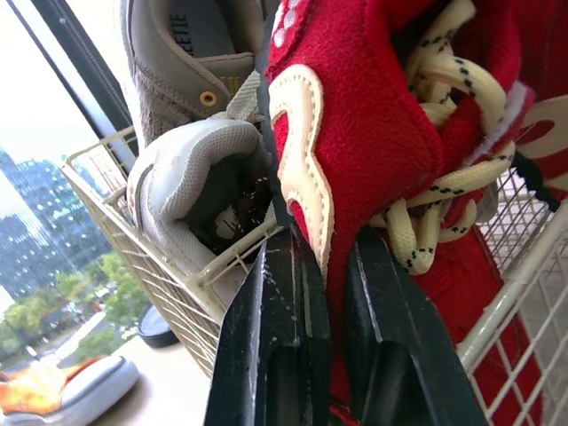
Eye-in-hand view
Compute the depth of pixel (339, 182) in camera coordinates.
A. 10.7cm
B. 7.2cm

B.

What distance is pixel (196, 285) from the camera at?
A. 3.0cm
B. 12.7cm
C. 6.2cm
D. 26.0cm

B.

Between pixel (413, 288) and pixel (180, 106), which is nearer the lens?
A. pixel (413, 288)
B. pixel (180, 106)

A.

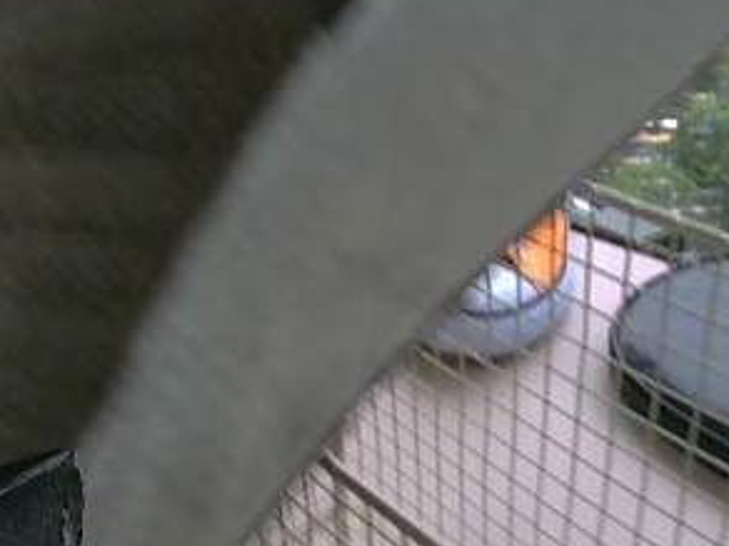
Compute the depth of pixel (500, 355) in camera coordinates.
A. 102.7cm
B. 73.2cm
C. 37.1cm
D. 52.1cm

D.

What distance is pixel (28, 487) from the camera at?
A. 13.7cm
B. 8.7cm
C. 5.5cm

B.

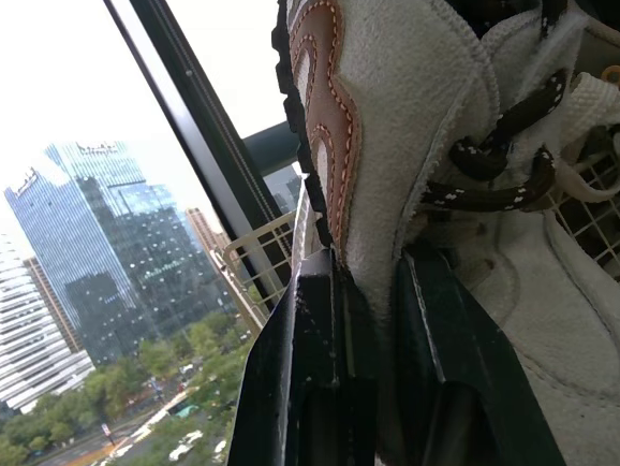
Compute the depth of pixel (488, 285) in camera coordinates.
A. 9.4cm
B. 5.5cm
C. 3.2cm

A.

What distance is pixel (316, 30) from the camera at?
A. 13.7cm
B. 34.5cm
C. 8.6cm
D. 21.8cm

C.

